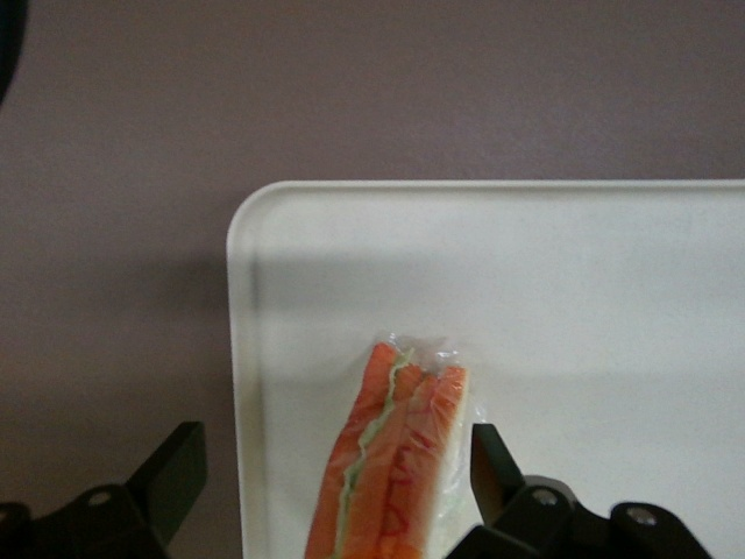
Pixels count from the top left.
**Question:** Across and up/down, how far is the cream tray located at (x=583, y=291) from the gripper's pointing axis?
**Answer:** Right: 12.0 cm, then up: 3.7 cm.

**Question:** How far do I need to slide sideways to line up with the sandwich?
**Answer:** Right: 2.1 cm.

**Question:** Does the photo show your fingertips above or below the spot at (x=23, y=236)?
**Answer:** Below.

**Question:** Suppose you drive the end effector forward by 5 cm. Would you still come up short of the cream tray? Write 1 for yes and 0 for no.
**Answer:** 1

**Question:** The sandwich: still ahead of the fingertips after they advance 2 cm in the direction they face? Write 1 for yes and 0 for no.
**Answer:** 0

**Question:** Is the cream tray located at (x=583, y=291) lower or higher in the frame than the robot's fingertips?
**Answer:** Higher.

